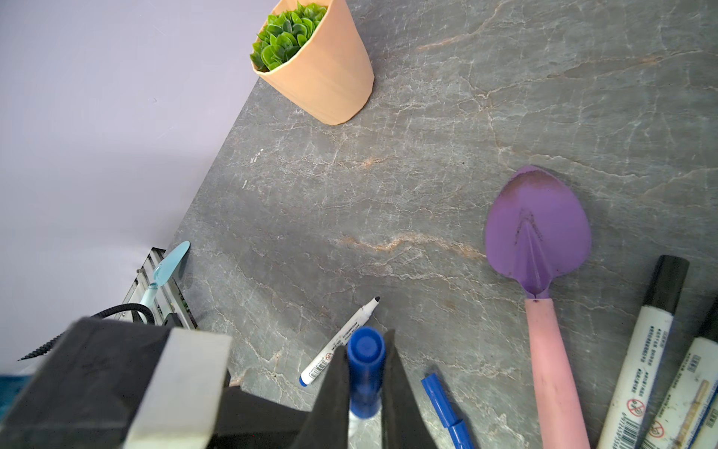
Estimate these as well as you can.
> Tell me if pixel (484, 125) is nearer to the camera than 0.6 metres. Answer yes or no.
Yes
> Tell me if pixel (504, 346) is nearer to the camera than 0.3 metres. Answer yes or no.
Yes
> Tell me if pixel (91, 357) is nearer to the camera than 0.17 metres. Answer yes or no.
Yes
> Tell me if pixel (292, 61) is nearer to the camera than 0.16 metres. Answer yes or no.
No
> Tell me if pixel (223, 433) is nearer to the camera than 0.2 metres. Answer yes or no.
Yes
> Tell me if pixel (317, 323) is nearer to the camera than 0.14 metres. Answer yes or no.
No
